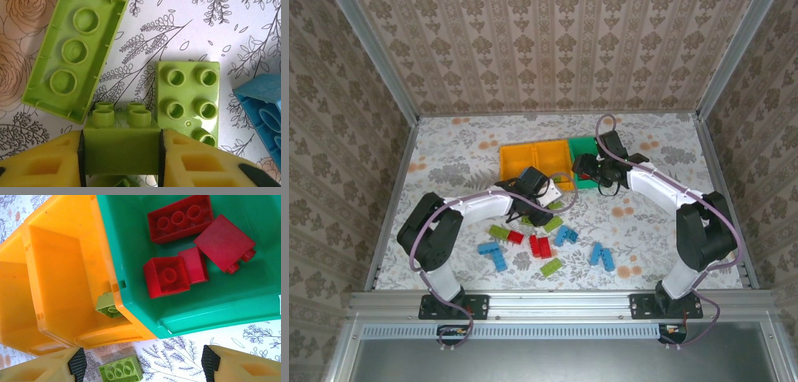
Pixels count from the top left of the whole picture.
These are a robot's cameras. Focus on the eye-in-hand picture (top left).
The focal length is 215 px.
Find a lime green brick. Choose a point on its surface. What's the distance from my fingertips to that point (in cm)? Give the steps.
Where the fingertips would meet: at (121, 142), depth ≈ 9.4 cm
Lime green brick: at (120, 143), depth ≈ 8.6 cm
Ahead = object depth − fingertip depth = 8.6 − 9.4 = -0.8 cm
Right of the fingertips ≈ 0.0 cm
Down from the fingertips ≈ -0.3 cm
Total distance = √(ahead² + right² + down²) = √((-0.8)² + 0.0² + (-0.3)²) = 0.9 cm
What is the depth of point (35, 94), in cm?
10.7
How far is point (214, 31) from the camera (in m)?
0.12
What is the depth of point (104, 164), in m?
0.09
